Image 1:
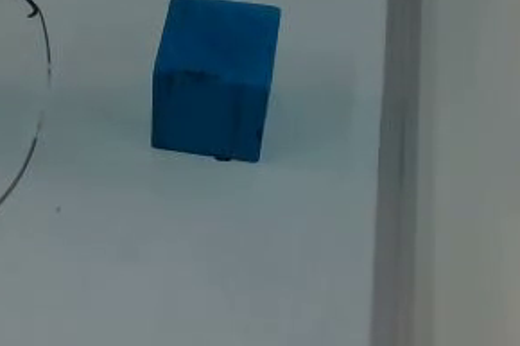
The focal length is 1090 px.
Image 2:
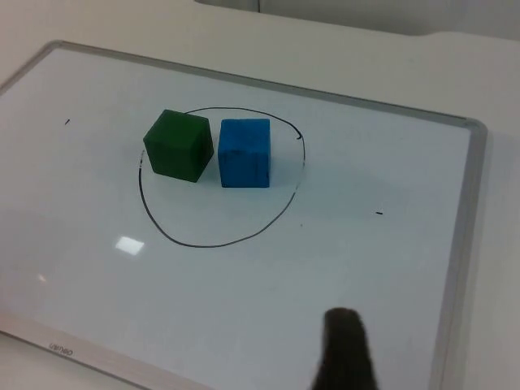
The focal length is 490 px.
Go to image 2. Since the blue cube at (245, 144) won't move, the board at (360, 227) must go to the left in the image to meet it.
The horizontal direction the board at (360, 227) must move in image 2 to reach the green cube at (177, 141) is left.
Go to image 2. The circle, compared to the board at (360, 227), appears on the left side in the image.
